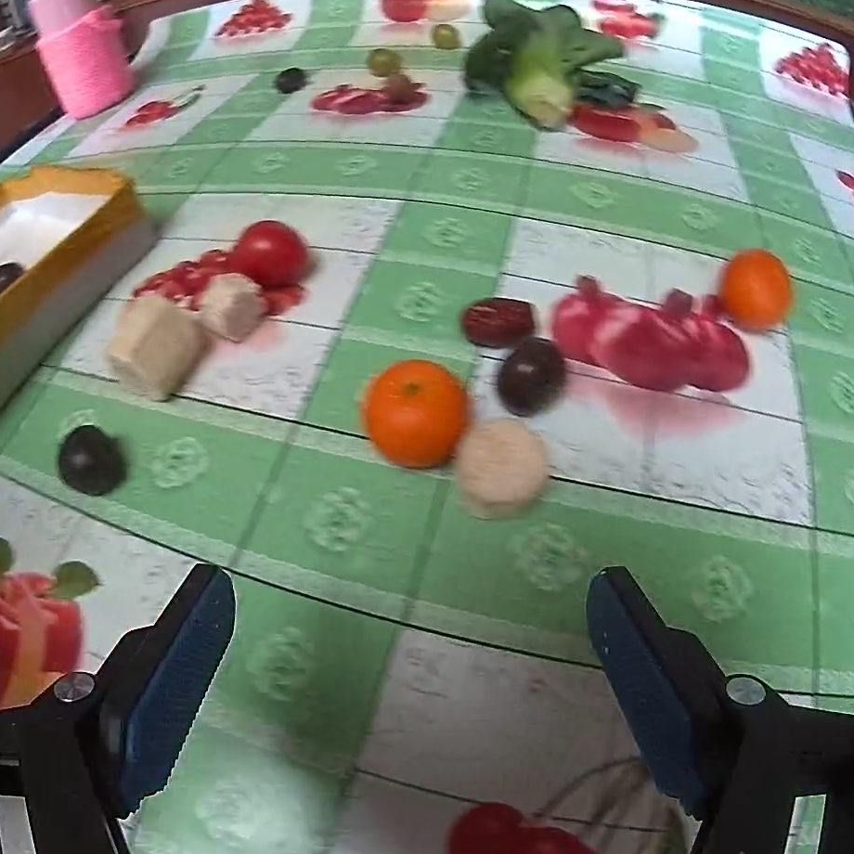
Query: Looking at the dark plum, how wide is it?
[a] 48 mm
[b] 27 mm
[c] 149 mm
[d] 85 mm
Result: b
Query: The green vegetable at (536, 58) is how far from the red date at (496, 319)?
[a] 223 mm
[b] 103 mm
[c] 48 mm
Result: a
